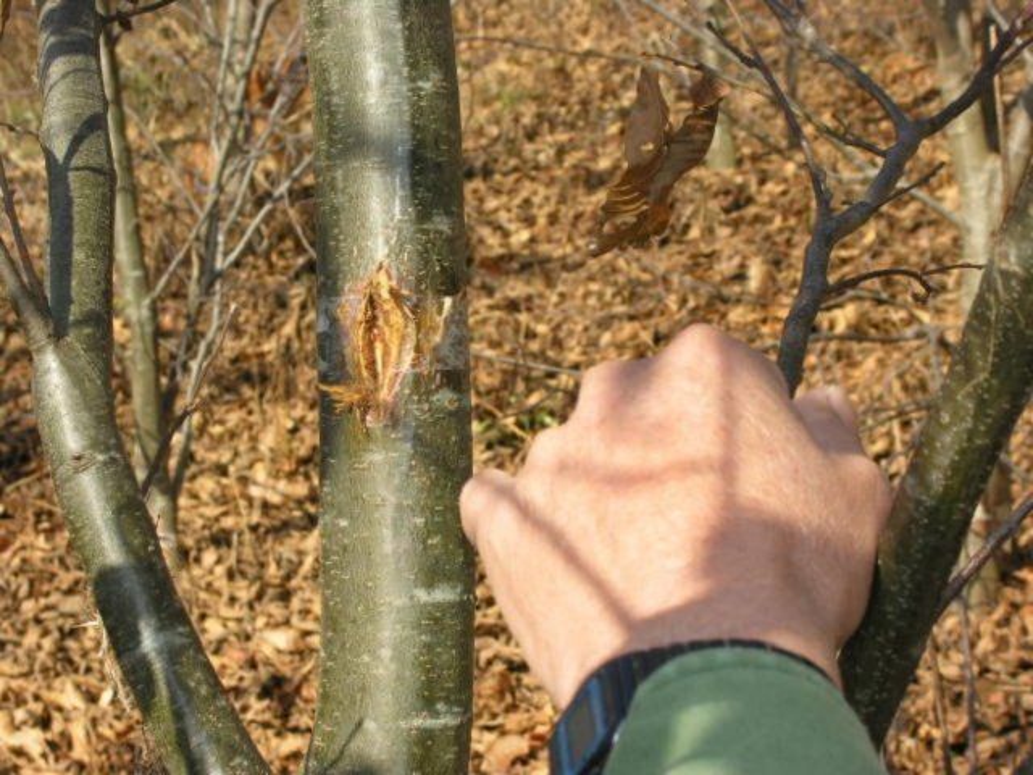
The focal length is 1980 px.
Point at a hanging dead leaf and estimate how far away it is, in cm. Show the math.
Position in the image: (656, 160)
Edge pixels: (601, 254), (704, 70)
Size in pixels = sqrt((704 - 601)^2 + (254 - 70)^2) = 211 px
Real size: about 8.0 cm
Distance = focal length * real size / size in pixels = 1980 * 8.0 / 211 = 75.1 cm
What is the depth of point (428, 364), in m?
0.722
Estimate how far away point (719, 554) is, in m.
0.568
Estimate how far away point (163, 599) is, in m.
0.733
